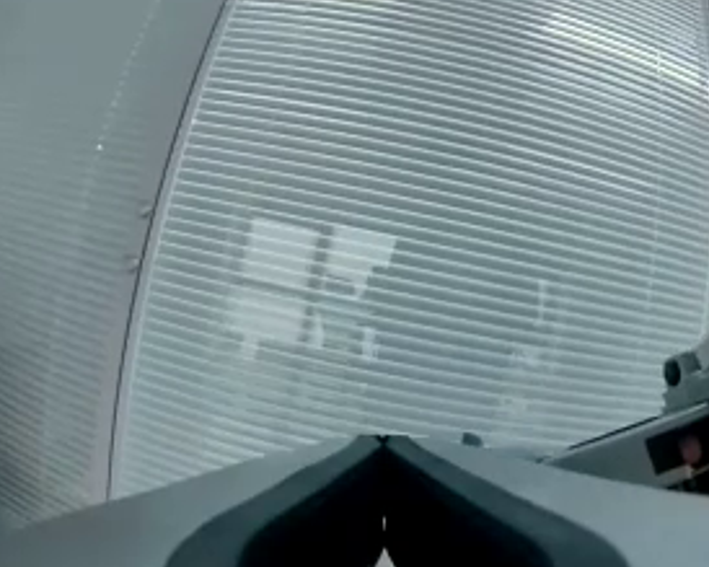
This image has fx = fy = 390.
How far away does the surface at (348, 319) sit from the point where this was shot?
Looks like 25.6 in.

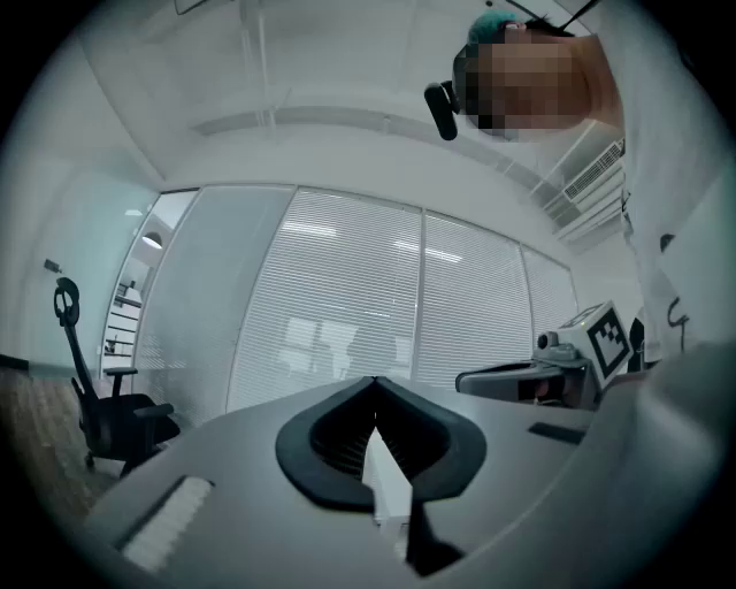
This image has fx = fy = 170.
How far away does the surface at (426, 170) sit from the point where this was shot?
Looks like 59.4 in.

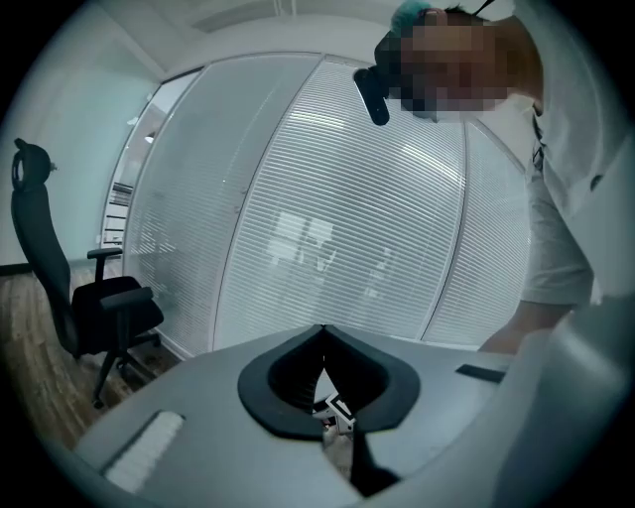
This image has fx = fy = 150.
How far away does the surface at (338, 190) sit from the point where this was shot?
Looks like 25.8 in.

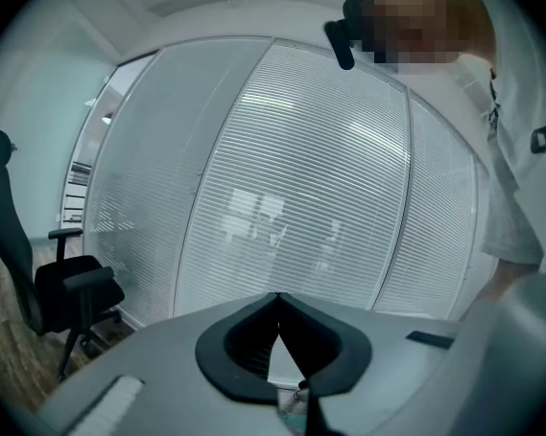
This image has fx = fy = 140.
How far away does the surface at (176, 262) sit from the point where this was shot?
Looks like 26.0 in.

